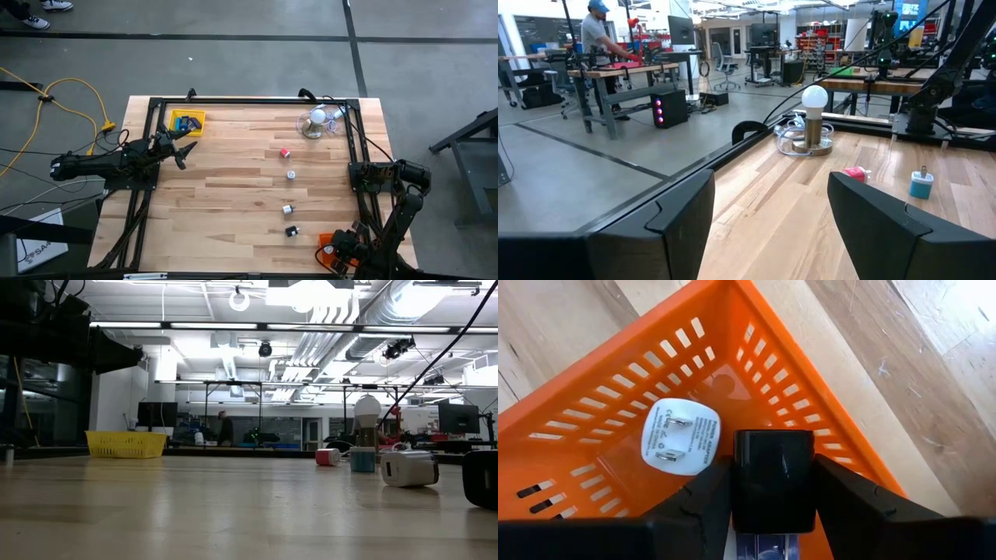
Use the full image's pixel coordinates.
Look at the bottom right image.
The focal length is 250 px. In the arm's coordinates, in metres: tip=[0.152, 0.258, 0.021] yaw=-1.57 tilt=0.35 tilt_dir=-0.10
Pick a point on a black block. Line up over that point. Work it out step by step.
Black block: pixel (775, 473)
Going straight down, the gripper lands at: (777, 464)
Gap right in the picture ≈ -0.003 m
Gap up in the picture ≈ -0.001 m
Picture right, in the arm's axes = (cos(yaw), sin(yaw)) = (cos(-1.57), sin(-1.57)) = (0.001, -1.000)
Picture up, in the arm's axes = (-sin(yaw), cos(yaw)) = (1.000, 0.001)
Move = gap right × picture right + gap up × picture up = -0.003 × (0.001, -1.000) + (-0.001) × (1.000, 0.001) = (-0.001, 0.003) m
Target = tip + move = (0.152, 0.258) + (-0.001, 0.003) = (0.151, 0.261) m
Distance to move = √((-0.001)² + 0.003²) = 0.003 m
Lined up before the move (within 0.02 m)? 0.003 < 0.02, so yes
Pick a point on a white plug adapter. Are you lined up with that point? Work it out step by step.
White plug adapter: pixel (681, 439)
Going straight down, the gripper lands at: (777, 464)
Gap right in the picture ≈ -0.040 m
Gap up in the picture ≈ 0.011 m
Picture right, in the arm's axes = (cos(yaw), sin(yaw)) = (cos(-1.57), sin(-1.57)) = (0.001, -1.000)
Picture up, in the arm's axes = (-sin(yaw), cos(yaw)) = (1.000, 0.001)
Move = gap right × picture right + gap up × picture up = -0.040 × (0.001, -1.000) + 0.011 × (1.000, 0.001) = (0.011, 0.040) m
Target = tip + move = (0.152, 0.258) + (0.011, 0.040) = (0.163, 0.298) m
Distance to move = √(0.011² + 0.040²) = 0.041 m
Lined up (within 0.02 m)? 0.041 ≥ 0.02, so no
